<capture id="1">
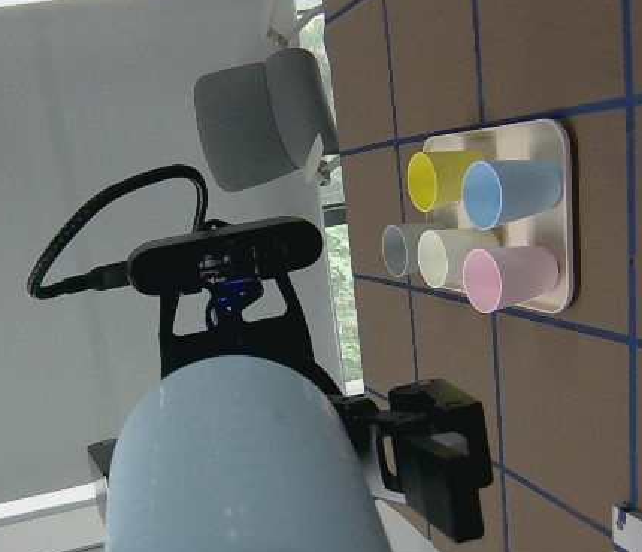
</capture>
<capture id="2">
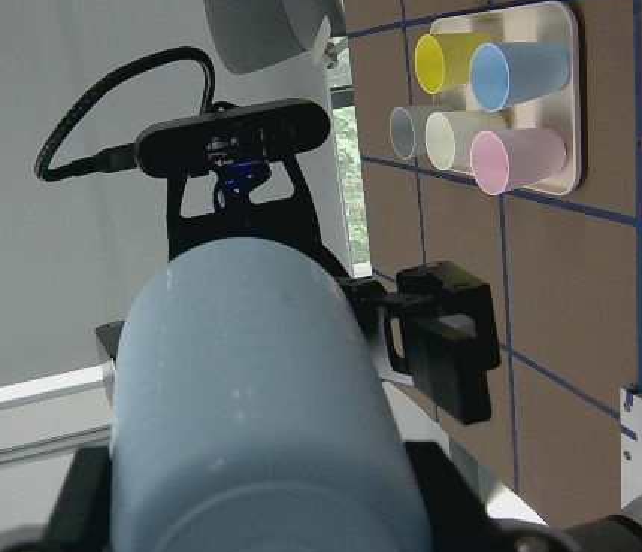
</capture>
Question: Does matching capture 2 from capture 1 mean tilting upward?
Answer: no

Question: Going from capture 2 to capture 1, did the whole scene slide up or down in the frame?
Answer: down

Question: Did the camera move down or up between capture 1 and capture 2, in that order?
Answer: down

